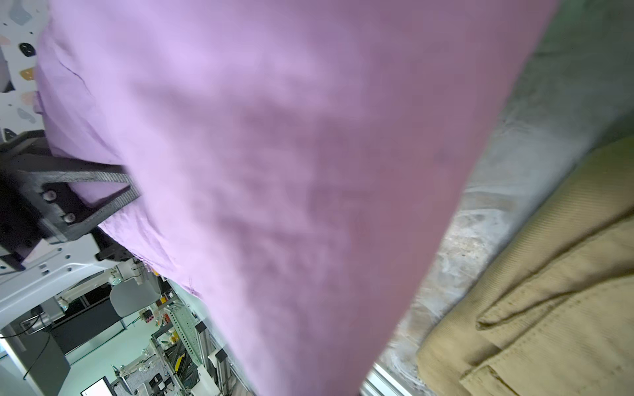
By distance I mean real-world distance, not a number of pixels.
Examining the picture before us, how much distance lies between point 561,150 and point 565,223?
1.47 inches

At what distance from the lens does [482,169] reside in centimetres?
14.4

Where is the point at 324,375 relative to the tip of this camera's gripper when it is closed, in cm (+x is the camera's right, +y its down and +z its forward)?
(0.3, -0.2, -3.0)

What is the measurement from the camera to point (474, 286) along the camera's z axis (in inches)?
6.69

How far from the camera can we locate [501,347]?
14.7 centimetres

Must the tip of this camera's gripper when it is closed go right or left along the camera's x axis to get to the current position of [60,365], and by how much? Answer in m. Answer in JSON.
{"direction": "left", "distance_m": 0.864}

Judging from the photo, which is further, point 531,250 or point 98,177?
point 98,177

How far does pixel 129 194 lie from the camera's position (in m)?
0.181

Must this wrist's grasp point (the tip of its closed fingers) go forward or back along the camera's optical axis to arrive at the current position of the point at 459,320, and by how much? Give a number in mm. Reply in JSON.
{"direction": "forward", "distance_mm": 75}

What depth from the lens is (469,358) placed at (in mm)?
171

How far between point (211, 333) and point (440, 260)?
801mm

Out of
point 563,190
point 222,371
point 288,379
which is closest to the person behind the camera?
point 288,379

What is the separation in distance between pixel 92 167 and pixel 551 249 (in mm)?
294

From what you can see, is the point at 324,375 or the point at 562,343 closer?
the point at 324,375

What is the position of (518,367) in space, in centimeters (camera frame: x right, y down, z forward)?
(13.0, 10.0, 13.9)

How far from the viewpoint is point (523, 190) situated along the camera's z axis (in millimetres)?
135

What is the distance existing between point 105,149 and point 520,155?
271mm

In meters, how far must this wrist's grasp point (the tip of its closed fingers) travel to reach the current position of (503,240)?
0.140

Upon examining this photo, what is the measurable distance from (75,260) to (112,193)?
0.865 ft

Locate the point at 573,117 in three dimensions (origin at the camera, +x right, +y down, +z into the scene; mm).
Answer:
(134, -38, 114)

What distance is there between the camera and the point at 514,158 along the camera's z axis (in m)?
0.133

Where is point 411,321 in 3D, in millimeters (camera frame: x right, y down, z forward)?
(96, 113, 216)

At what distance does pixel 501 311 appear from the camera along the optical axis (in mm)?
141

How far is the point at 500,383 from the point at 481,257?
0.079 meters

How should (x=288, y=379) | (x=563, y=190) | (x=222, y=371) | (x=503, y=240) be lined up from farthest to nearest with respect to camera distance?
(x=222, y=371)
(x=503, y=240)
(x=563, y=190)
(x=288, y=379)

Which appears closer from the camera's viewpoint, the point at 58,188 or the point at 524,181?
the point at 524,181

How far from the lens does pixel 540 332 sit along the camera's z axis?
0.416ft
